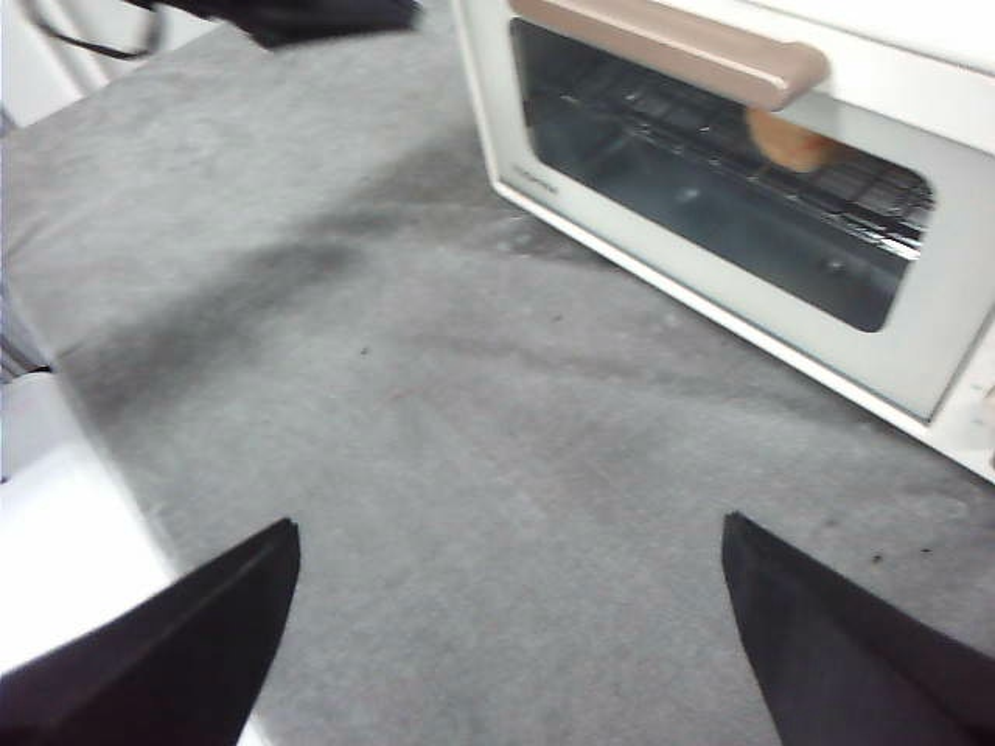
> How far should the hand move laterally to line up with the bread (millimetres)? Count left as positive.
-123
> How far should the hand move laterally to line up with the handle at (757, 70) (millimetres)? Positive means left.
-82
> How much does the wrist need to advance for the fingertips to be even with the handle at (757, 70) (millimetres)?
152
